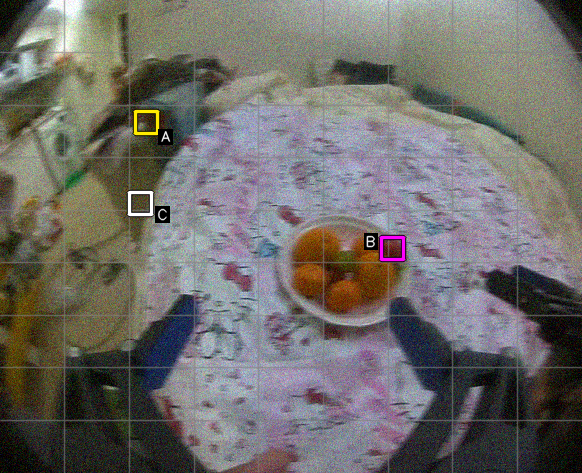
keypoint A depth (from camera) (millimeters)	356
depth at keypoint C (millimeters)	717
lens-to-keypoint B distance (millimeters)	315
